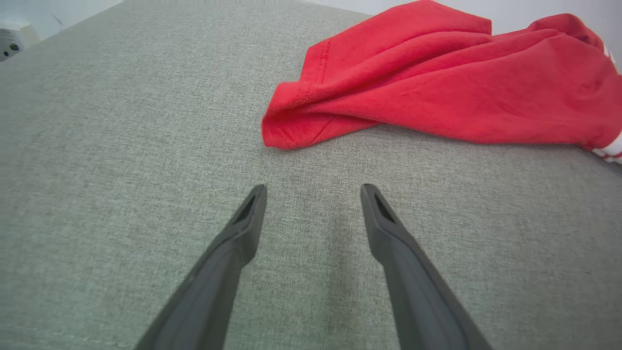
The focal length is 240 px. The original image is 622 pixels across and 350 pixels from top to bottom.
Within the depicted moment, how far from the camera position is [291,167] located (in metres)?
0.137

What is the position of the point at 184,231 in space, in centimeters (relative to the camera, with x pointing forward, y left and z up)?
(11.5, 6.2, -2.3)

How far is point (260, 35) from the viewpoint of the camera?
0.713ft

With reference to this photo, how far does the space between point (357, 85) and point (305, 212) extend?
95 mm

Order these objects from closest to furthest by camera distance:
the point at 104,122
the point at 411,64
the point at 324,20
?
the point at 104,122 → the point at 411,64 → the point at 324,20

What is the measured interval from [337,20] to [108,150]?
0.868ft

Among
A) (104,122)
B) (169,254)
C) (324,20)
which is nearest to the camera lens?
(169,254)

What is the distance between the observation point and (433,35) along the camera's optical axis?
19.1 centimetres

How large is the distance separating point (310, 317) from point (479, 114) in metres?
0.181

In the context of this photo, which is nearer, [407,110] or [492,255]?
[492,255]

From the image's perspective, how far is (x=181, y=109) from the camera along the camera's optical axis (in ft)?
0.493

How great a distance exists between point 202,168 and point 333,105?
87mm

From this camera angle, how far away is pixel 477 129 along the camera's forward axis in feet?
0.539

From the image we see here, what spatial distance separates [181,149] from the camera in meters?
0.135

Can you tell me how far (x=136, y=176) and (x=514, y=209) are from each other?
0.223m

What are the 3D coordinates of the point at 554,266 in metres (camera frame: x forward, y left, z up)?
(0.127, -0.143, -0.047)

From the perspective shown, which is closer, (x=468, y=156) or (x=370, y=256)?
(x=370, y=256)

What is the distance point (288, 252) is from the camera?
116mm

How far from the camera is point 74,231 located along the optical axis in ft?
0.354

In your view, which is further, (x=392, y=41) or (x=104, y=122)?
(x=392, y=41)

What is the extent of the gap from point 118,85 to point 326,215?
169 millimetres

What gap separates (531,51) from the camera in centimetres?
20.1

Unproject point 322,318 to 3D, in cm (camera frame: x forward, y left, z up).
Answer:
(10.7, -0.6, -6.1)
